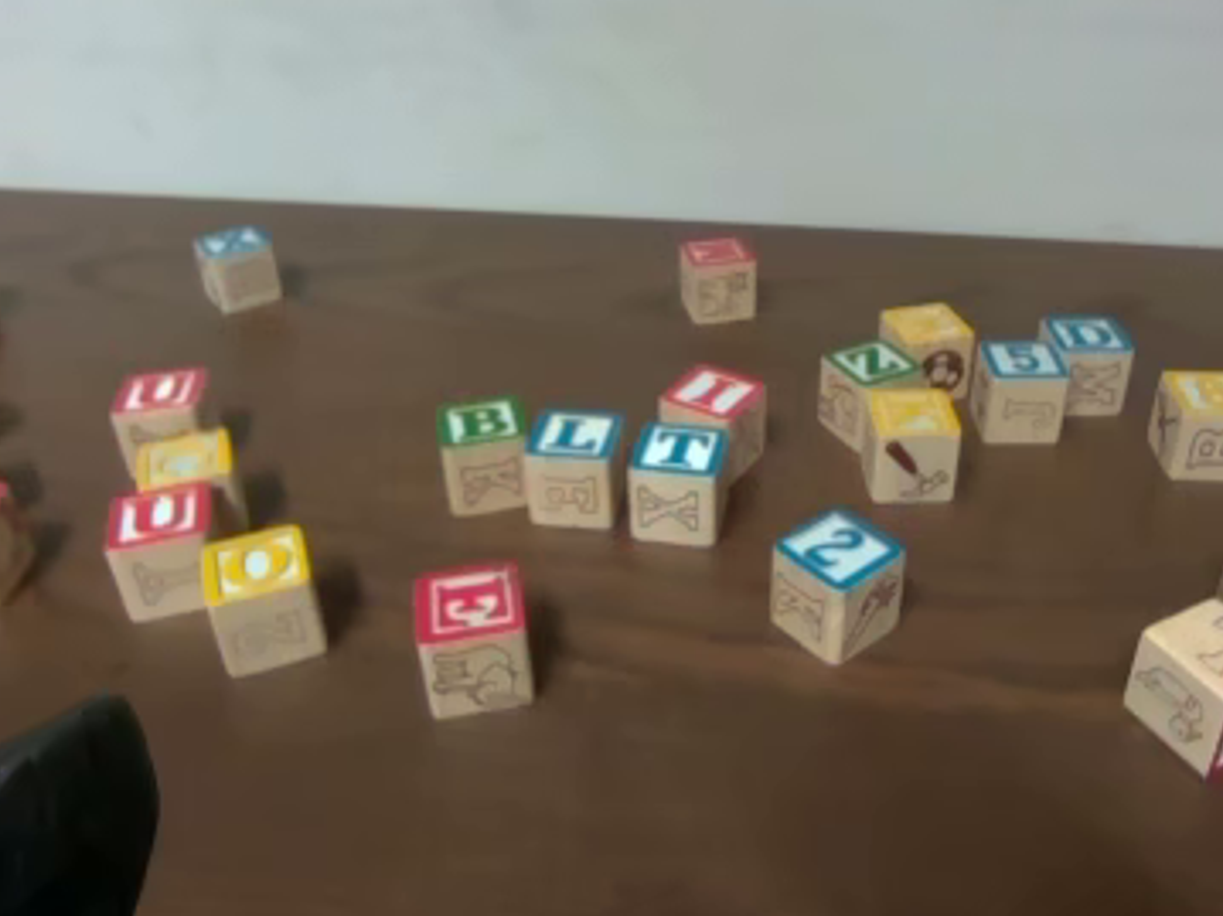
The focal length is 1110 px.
<question>To keep the yellow-faced cube at pixel (x=1204, y=423) in the shot while discarding one half, right or left, which half goes?</question>
<answer>left</answer>
<question>Which side of the frame, left or right, is free of the yellow-faced cube at pixel (x=1204, y=423)?</question>
<answer>left</answer>
